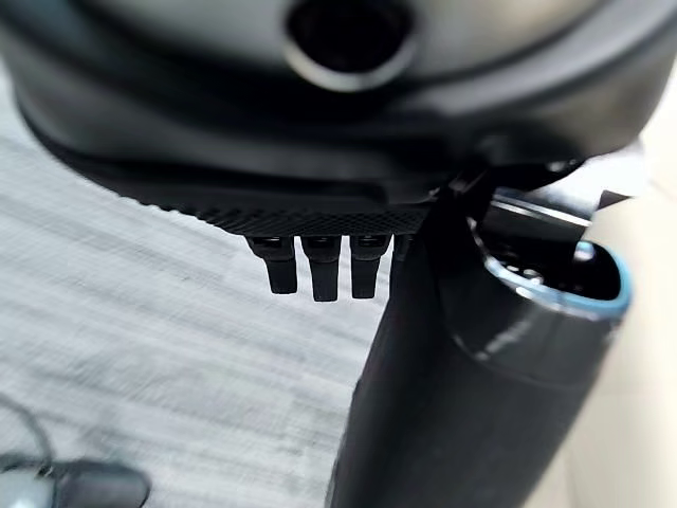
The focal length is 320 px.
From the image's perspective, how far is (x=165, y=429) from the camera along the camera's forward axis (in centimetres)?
51.9

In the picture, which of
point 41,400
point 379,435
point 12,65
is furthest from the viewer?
point 41,400

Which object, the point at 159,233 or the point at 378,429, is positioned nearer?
the point at 378,429

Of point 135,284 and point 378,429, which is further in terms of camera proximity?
point 135,284

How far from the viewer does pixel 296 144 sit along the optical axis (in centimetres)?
5.5

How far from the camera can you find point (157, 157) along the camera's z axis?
0.187 ft

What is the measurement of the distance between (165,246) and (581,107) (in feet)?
2.16

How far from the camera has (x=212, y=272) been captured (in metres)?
0.60

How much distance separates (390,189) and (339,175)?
0.01 metres

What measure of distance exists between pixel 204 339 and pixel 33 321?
0.25m

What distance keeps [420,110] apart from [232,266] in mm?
620

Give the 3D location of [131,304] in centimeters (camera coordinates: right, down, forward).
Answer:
(-37.8, 6.4, 54.7)

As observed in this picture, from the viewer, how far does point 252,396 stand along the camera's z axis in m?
0.57

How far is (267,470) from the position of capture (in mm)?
556

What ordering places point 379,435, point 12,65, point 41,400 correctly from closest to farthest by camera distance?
point 12,65
point 379,435
point 41,400

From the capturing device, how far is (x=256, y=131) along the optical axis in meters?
0.05

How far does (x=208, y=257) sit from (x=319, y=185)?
0.61 meters

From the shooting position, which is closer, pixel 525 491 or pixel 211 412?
pixel 525 491

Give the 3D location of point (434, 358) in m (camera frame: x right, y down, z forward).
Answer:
(0.015, 0.017, 0.058)

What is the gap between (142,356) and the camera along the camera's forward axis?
533 millimetres

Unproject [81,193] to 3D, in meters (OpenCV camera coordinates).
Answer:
(-0.477, -0.128, 0.562)

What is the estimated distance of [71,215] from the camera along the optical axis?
1.799ft

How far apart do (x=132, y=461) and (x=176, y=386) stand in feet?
0.39
